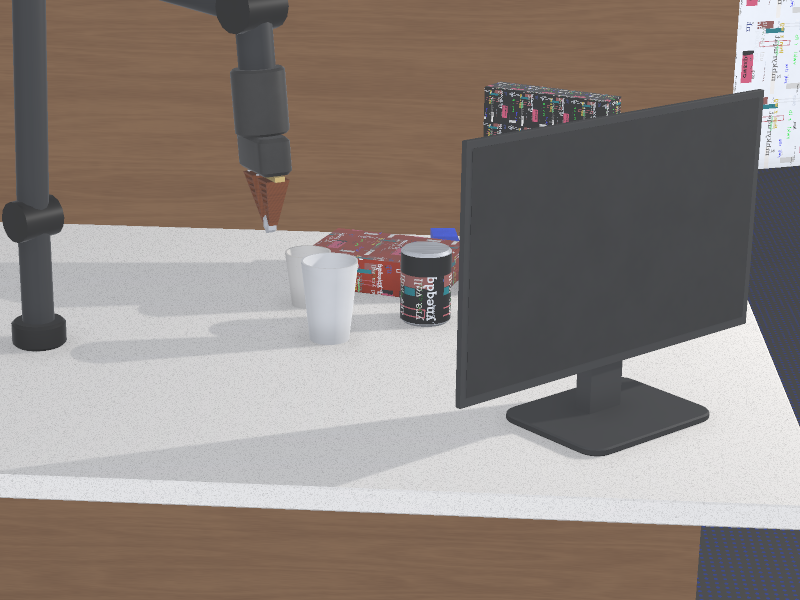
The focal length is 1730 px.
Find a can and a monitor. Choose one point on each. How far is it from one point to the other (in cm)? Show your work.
Can: at (425, 283), depth ≈ 248.3 cm
Monitor: at (603, 261), depth ≈ 209.4 cm
Difference in the image plane ≈ 21.0 cm
Depth difference = 248.3 - 209.4 = 38.9 cm
Distance = √(difference in the image plane² + depth difference²) = √(21.0² + 38.9²) = 44.2 cm
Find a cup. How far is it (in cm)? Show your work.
Pixel: (329, 295)
Edges: (329, 253), (329, 344)
Size in the image = 344 - 253 = 91 px
Real size ≈ 13.2 cm
Distance = focal length × real size / size in the image = 1730 × 13.2 / 91 = 250.9 cm
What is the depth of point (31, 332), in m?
2.37
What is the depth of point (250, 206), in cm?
310.6
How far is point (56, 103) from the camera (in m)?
3.07
